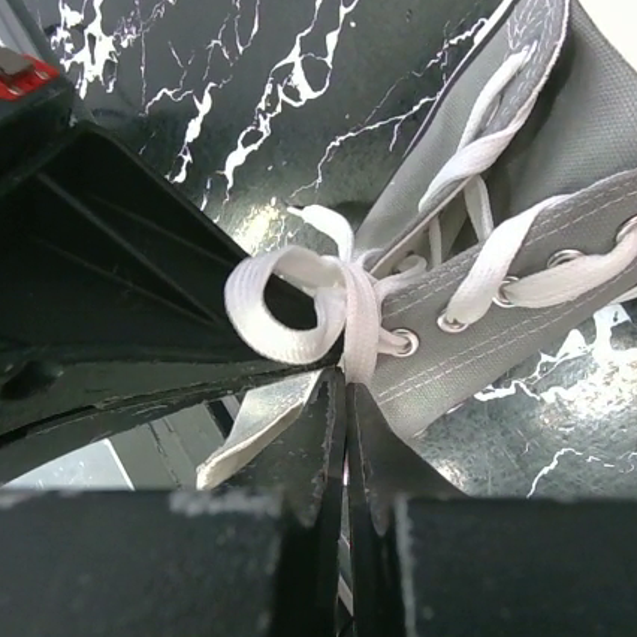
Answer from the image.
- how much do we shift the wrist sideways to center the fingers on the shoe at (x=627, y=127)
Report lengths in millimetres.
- right 64mm
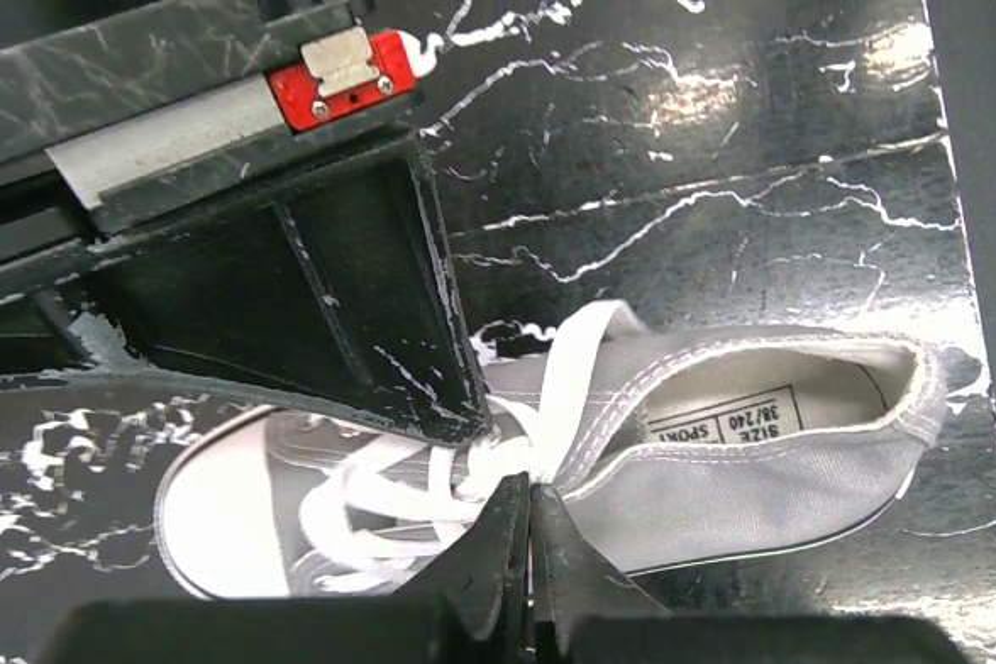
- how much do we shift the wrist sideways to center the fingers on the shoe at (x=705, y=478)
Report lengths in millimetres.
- right 47mm
